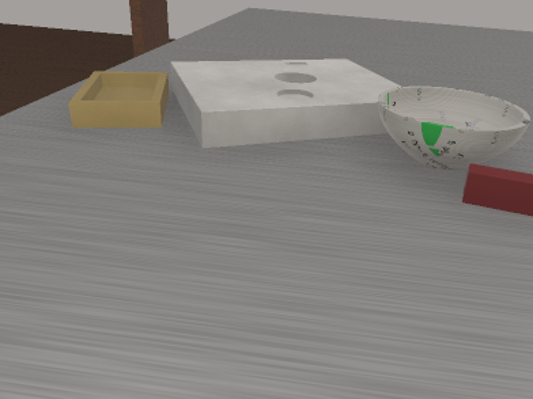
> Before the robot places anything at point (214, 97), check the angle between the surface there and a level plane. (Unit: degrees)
0°
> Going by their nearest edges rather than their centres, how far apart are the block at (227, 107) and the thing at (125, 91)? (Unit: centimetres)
0.4 cm
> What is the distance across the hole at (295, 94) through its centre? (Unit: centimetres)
2.9 cm
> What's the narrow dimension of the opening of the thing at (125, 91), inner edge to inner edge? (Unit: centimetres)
4.8 cm
